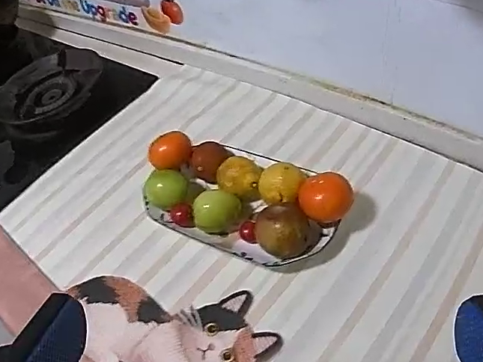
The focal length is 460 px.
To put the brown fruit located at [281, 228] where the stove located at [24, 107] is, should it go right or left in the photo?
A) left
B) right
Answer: A) left
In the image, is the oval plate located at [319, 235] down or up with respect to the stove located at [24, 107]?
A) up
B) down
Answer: B) down
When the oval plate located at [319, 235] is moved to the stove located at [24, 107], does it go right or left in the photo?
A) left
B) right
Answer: A) left
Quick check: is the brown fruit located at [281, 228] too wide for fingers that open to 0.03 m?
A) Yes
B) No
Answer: A) Yes
